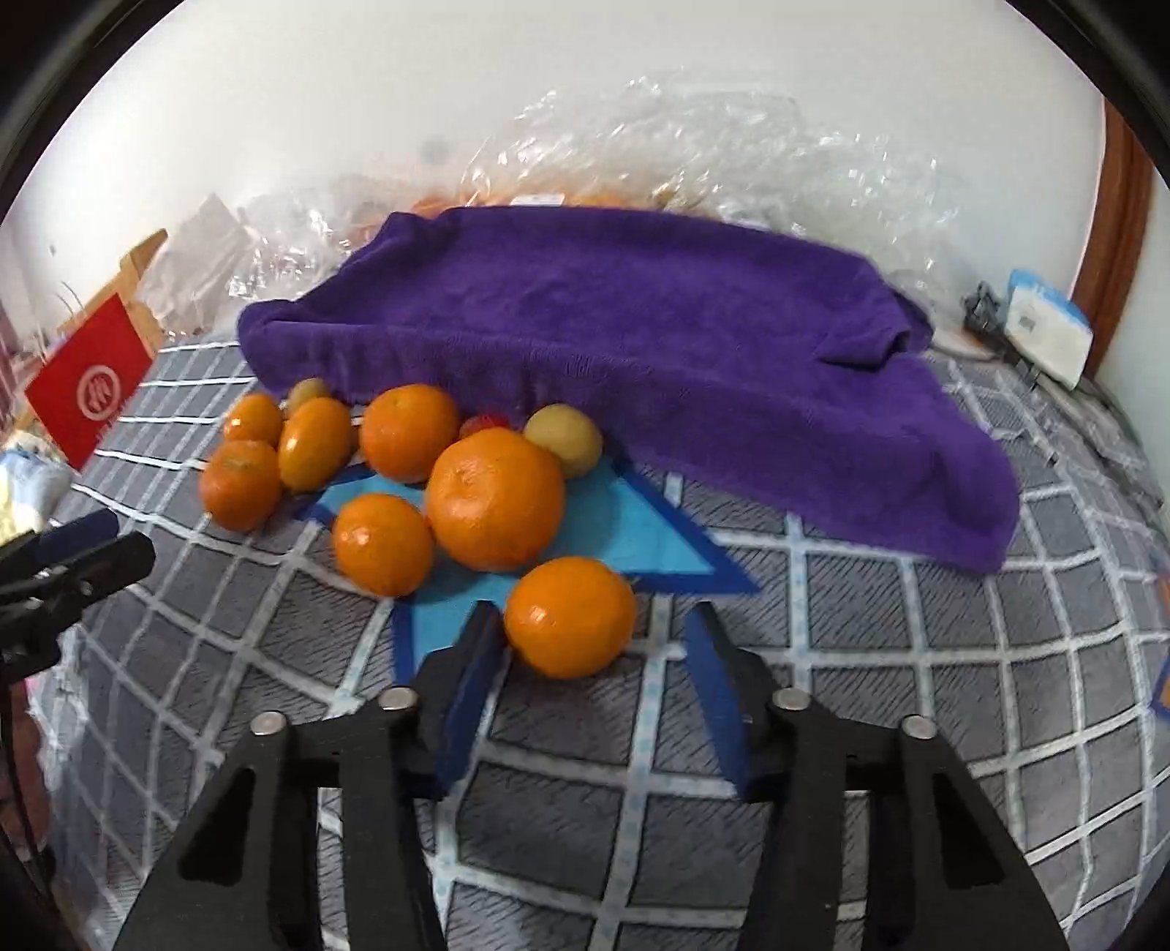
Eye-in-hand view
In the depth comparison of the blue star-shaped mat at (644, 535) and the biggest orange, the closer one is the biggest orange.
In the depth comparison of the purple towel and the yellow-green fruit, the closer one is the yellow-green fruit.
The real-world width of the biggest orange is close to 41mm.
